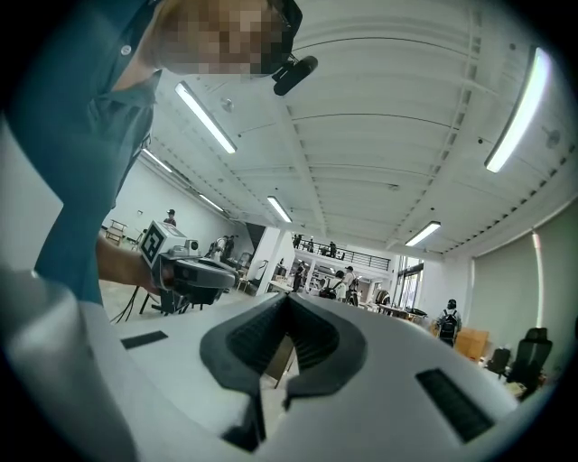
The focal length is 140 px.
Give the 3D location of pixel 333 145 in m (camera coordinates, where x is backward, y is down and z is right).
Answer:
(-1.516, -1.057, 0.538)

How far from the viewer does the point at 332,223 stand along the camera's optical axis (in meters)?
3.645

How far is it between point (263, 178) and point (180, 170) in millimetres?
3184

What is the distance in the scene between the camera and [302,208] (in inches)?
135.88

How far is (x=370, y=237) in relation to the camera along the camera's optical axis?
12.034ft

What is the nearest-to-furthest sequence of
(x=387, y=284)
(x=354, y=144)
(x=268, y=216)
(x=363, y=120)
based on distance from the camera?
(x=363, y=120) < (x=354, y=144) < (x=268, y=216) < (x=387, y=284)

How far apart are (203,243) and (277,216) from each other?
297.5 centimetres

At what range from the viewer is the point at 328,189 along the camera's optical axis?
2395mm

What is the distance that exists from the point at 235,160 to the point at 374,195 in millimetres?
2642

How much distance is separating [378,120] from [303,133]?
873 millimetres

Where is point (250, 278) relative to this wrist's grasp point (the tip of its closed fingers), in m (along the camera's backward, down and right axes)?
(-4.874, 1.826, -1.544)

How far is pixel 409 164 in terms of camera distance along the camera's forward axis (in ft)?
4.151

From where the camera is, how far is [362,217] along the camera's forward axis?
9.233 ft

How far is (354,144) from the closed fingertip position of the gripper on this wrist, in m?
1.838

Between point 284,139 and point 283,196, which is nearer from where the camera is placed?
point 284,139

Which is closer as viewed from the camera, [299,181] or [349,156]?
[349,156]

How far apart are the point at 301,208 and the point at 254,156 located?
5.802 feet

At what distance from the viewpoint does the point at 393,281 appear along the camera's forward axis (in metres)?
5.042

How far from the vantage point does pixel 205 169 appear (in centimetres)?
307.9

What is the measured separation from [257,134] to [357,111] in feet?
4.354

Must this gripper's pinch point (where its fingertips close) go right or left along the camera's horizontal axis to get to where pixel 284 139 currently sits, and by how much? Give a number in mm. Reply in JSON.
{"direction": "left", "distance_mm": 79}

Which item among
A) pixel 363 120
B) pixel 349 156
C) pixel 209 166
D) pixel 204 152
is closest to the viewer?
pixel 363 120

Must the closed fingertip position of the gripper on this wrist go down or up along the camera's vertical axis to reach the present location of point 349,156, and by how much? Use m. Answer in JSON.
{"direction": "up", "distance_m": 1.010}

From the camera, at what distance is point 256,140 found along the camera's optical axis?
179.3 centimetres

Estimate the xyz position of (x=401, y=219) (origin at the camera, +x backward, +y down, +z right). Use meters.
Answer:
(-2.320, -0.203, 2.239)

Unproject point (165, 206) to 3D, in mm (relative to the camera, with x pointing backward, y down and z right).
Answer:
(-3470, -764, -4048)

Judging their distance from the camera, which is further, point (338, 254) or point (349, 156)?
point (338, 254)
